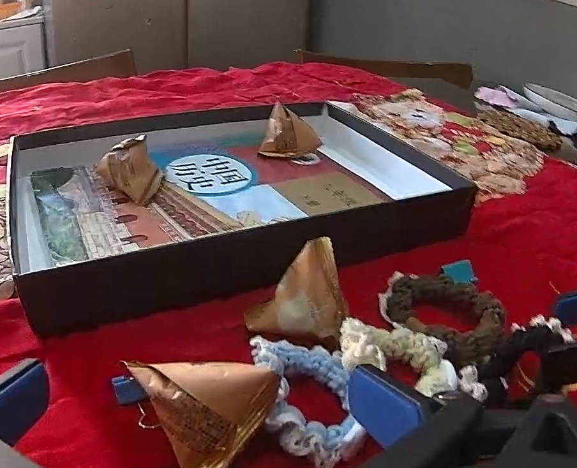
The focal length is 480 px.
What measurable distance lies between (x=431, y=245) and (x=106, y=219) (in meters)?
0.236

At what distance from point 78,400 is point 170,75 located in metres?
0.591

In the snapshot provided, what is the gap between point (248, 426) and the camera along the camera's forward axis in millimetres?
166

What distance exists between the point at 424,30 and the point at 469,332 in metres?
1.296

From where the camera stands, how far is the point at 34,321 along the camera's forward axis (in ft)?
0.698

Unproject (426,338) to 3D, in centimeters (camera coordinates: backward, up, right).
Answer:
(-23.1, -5.2, 7.1)

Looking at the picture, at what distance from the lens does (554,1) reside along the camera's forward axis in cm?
90.8

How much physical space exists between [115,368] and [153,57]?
4.708 feet

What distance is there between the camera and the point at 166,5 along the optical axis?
4.546 ft

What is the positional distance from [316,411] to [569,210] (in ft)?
1.258

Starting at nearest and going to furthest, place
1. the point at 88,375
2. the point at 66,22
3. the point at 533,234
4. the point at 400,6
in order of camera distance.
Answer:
the point at 88,375 < the point at 533,234 < the point at 66,22 < the point at 400,6

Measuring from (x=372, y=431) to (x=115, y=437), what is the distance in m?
0.114

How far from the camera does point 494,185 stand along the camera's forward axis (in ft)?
1.505

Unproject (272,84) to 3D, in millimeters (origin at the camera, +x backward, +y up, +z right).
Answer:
(-695, 226, -20)

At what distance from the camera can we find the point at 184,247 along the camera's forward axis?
23.8cm

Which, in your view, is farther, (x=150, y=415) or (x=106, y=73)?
(x=106, y=73)

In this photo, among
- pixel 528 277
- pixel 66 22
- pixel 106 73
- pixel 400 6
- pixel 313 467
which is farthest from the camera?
pixel 400 6

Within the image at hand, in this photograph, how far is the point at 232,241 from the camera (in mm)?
251

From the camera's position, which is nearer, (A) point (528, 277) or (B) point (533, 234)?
(A) point (528, 277)

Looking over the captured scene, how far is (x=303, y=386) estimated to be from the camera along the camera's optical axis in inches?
8.48

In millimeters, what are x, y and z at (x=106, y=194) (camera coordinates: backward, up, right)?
(-344, 31, -138)

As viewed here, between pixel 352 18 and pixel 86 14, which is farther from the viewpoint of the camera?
pixel 352 18

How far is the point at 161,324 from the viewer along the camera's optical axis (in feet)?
0.794
